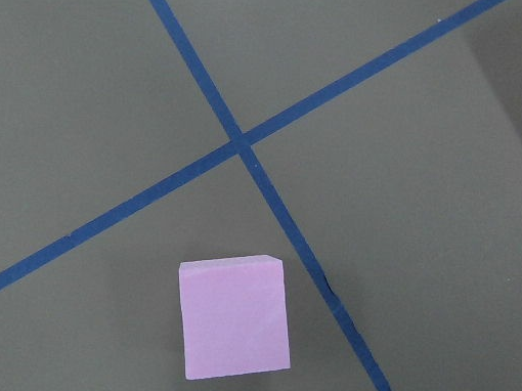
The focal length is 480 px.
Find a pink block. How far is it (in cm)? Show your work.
Pixel: (232, 297)
Edges: (183, 320), (285, 312)
Span in the image = √((285 − 183)² + (320 − 312)²) = 102 px
Real span ≈ 5.4 cm
Depth = focal length × real span ÷ span in the image = 480 × 5.4 ÷ 102 = 25.4 cm
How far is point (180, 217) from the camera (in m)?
0.330
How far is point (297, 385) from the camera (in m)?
0.335
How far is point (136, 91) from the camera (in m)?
0.329
